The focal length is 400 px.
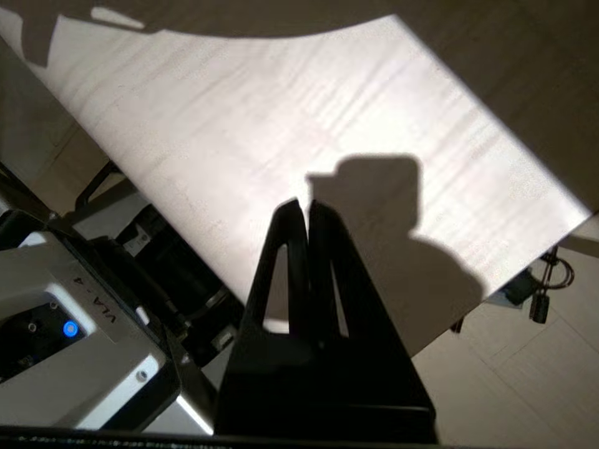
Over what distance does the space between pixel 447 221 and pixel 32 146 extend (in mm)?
1298

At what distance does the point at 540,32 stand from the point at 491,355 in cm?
100.7

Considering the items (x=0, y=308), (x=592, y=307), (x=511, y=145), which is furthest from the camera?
(x=592, y=307)

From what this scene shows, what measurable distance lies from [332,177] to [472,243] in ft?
0.315

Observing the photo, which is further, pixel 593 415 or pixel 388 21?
pixel 593 415

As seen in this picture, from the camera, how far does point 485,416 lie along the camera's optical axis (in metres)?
1.088

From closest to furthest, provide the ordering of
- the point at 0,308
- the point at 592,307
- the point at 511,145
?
the point at 511,145 < the point at 0,308 < the point at 592,307

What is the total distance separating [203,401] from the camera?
0.402m

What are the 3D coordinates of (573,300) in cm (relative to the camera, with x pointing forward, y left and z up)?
(102.5, -67.0, -18.6)

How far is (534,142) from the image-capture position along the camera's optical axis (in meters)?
0.248

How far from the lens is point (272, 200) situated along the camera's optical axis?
10.57 inches

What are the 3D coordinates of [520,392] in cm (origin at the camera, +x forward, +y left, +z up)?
(107.4, -57.1, -43.6)

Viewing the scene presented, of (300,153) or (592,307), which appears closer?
(300,153)

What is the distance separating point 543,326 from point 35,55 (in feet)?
3.849

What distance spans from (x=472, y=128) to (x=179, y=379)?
0.349m

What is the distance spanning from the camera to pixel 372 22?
9.88 inches

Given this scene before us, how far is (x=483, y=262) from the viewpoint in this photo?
0.258 m

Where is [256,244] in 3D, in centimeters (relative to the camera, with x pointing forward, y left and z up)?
(27.3, 3.0, -1.4)

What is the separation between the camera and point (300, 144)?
263 mm

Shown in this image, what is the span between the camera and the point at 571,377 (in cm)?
105.5

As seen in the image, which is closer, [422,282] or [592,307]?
[422,282]

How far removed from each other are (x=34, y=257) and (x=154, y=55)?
0.770 feet

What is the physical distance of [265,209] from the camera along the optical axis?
270 millimetres
